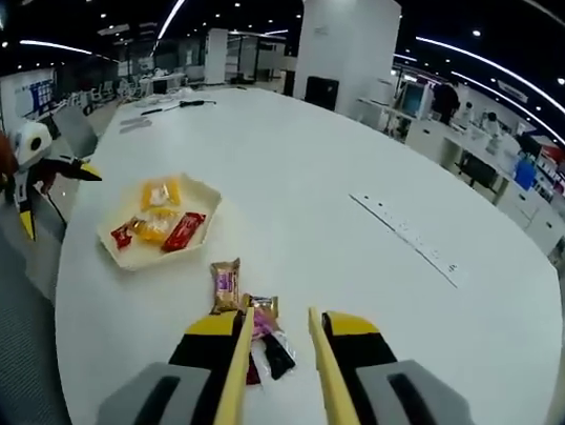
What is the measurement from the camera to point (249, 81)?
5807mm

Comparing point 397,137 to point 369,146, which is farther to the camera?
point 397,137

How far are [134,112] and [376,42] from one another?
3061mm

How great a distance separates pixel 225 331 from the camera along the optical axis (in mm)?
80

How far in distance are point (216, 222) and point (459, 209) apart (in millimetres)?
626

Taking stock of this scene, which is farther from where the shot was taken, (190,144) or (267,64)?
(267,64)

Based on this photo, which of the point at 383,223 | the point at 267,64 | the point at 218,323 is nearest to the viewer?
the point at 218,323

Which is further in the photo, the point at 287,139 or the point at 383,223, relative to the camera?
the point at 287,139

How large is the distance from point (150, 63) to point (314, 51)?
4.83 metres

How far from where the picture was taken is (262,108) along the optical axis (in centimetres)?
103.3

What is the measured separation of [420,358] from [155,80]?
18.807ft

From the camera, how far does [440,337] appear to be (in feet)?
0.68

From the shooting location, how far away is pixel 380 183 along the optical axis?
522 millimetres

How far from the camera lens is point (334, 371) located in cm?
5.9

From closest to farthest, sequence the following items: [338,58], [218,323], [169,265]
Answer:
1. [218,323]
2. [169,265]
3. [338,58]

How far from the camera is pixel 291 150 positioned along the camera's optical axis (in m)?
0.61

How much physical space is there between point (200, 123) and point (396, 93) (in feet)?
8.04

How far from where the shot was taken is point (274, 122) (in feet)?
2.73

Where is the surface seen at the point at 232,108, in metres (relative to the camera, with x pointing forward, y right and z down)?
(0.991, -0.246, -0.512)

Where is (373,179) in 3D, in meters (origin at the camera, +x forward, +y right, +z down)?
(0.536, 0.235, -0.087)

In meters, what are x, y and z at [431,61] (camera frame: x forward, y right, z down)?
(3.971, 4.052, -4.183)

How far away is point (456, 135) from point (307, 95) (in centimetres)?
190.6

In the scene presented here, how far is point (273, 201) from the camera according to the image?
41.0cm
